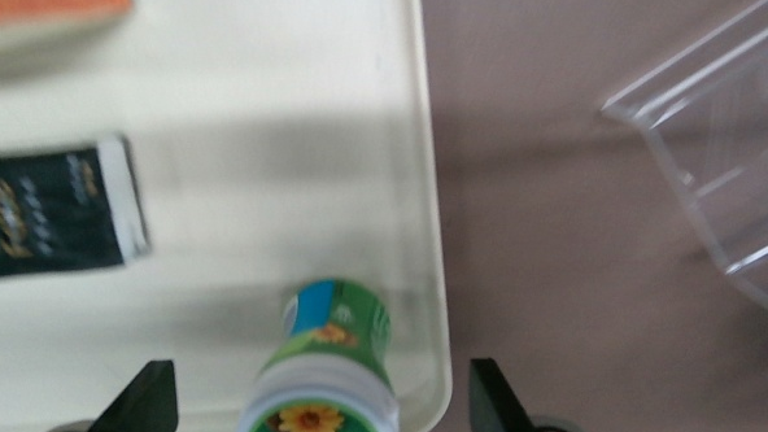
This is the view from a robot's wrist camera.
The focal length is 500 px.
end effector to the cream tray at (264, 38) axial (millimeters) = 66
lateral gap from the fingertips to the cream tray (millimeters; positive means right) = -30
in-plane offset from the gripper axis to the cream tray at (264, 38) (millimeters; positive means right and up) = [-30, 110]
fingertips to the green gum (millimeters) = 9
